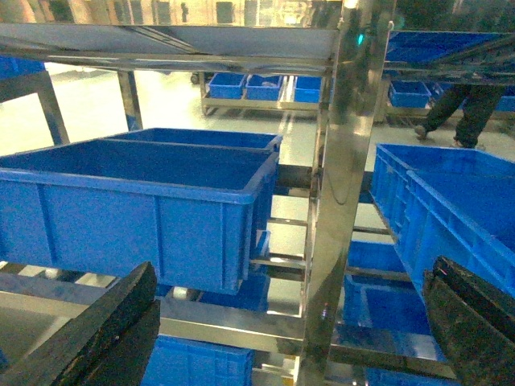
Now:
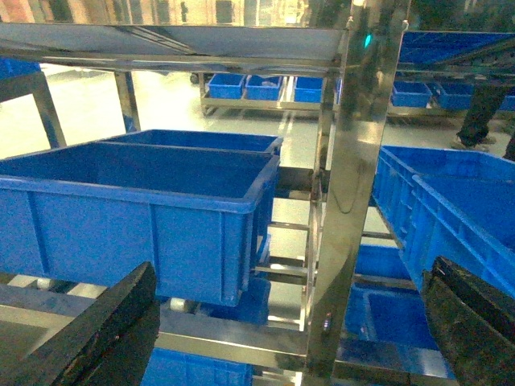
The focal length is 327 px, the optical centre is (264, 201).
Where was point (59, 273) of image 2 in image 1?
[66, 263]
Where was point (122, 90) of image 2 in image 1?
[125, 89]
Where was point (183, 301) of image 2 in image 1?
[185, 289]
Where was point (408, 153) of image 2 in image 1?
[404, 151]
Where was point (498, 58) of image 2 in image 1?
[486, 57]
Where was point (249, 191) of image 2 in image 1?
[248, 184]
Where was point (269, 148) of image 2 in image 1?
[269, 145]
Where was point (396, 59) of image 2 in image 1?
[383, 57]
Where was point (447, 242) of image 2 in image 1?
[438, 233]
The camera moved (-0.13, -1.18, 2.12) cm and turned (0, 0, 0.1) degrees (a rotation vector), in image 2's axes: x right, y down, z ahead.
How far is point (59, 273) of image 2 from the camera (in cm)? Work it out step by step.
In image 1: (66, 263)
Lens distortion: small
Without the rotation = (66, 263) rotated by (0, 0, -0.1) degrees = (66, 263)
Shift in y = 263 - 273 = -10 px
Pixels from centre = 263 - 201 = 62 px
Depth = (focal length * move down - pixels from centre * move ahead) / shift = (327 * (-1.18) - 62 * 2.12) / (-10) = (-385.86 - 131.44) / (-10) = -517.3 / (-10) = 51.7 cm
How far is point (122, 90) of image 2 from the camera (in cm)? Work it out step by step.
In image 1: (125, 89)
Lens distortion: small
Without the rotation = (125, 89) rotated by (0, 0, -0.1) degrees = (125, 89)
Shift in x = 125 - 122 = 3 px, too small to triangulate
Depth ~ 103.9 cm
